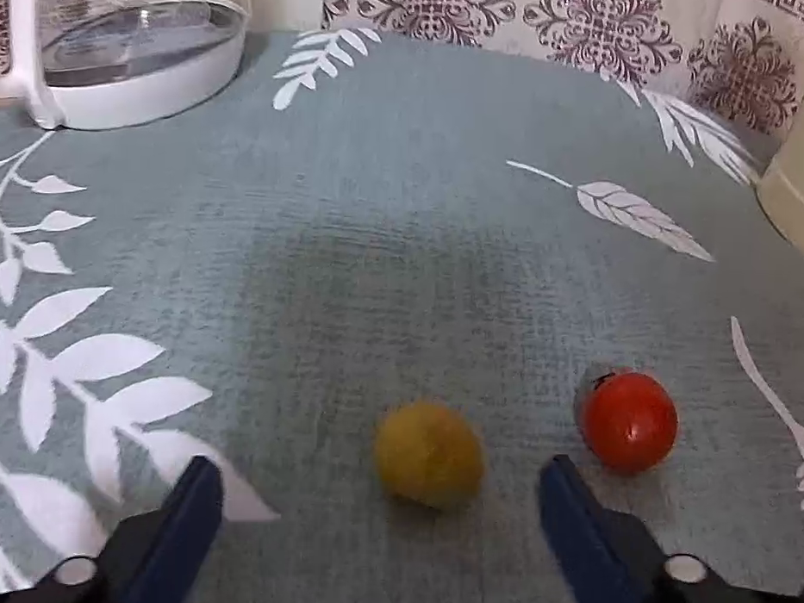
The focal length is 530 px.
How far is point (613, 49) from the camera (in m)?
0.40
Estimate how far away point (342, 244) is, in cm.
20.0
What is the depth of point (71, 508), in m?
0.12
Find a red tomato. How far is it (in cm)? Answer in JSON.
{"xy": [628, 411], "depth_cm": 13.8}
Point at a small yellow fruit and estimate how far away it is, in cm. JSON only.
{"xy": [426, 454], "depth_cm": 12.5}
